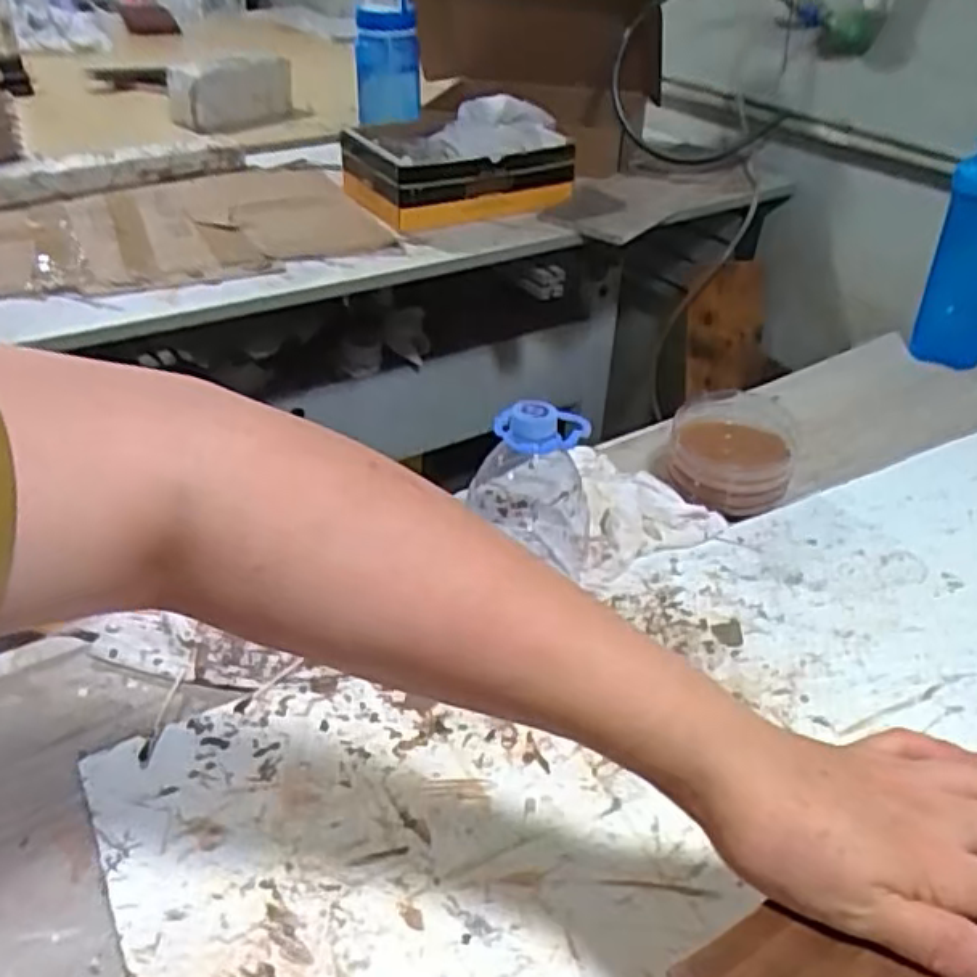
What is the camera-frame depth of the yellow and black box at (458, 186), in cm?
140.0
